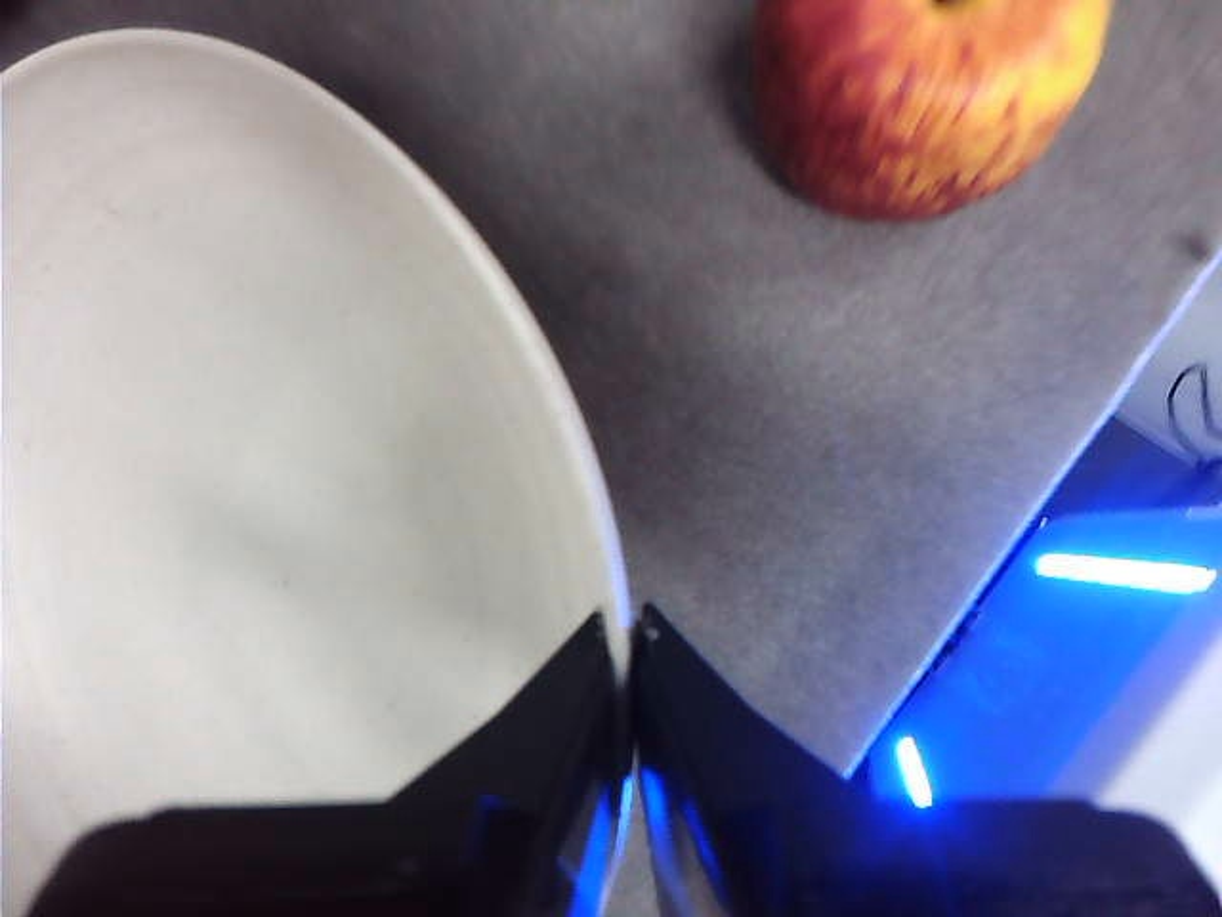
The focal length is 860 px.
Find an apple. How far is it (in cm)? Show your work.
Pixel: (927, 96)
Opposite edges: (755, 110), (1070, 110)
Span in the image = 1070 - 755 = 315 px
Real span ≈ 6.4 cm
Depth = focal length × real span / span in the image = 860 × 6.4 / 315 = 17.5 cm
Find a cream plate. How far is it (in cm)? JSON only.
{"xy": [249, 480], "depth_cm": 18.2}
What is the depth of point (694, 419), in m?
0.226
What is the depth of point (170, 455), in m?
0.189
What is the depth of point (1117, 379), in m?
0.211
